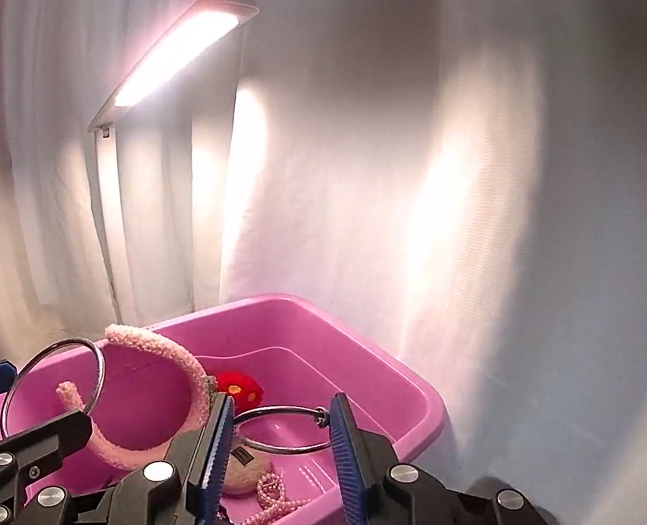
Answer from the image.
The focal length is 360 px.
Q1. Under 39 cm from the camera, the spot at pixel <521, 338>? Answer yes or no.
A1. Yes

Q2. Next: the spot at pixel <129, 496> or the spot at pixel <312, 117>, which is closer to the camera?
A2. The spot at pixel <129, 496> is the nearer one.

Q3. Is it the spot at pixel <353, 63> or the spot at pixel <500, 411> that's closer to the camera?
A3. It's the spot at pixel <500, 411>.

Q4. For my depth test, please say which of the spot at pixel <258, 149> and the spot at pixel <209, 177> is the farther object.
A4. The spot at pixel <209, 177> is deeper.

